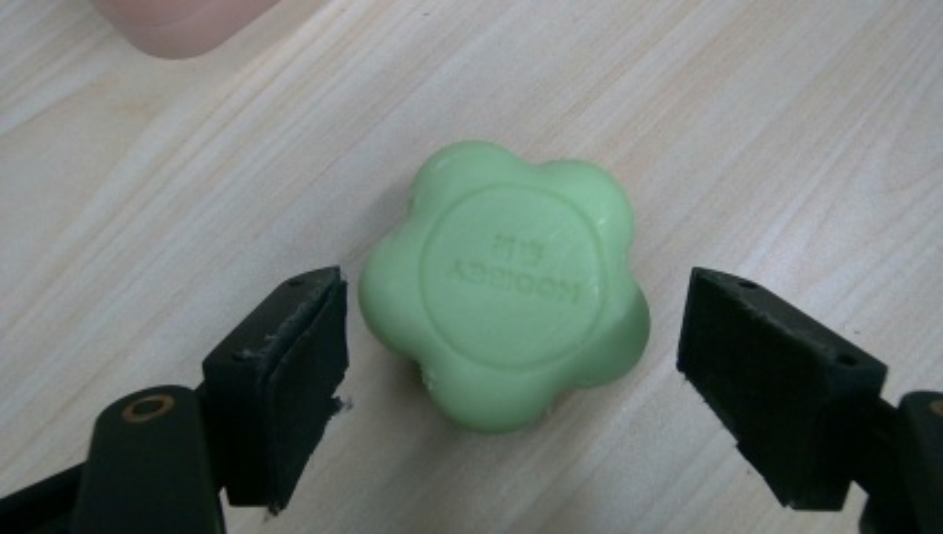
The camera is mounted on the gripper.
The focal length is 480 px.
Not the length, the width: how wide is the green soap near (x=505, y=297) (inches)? Best guess: 2.4in.
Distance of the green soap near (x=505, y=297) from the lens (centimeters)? The green soap near (x=505, y=297) sits about 9.8cm away.
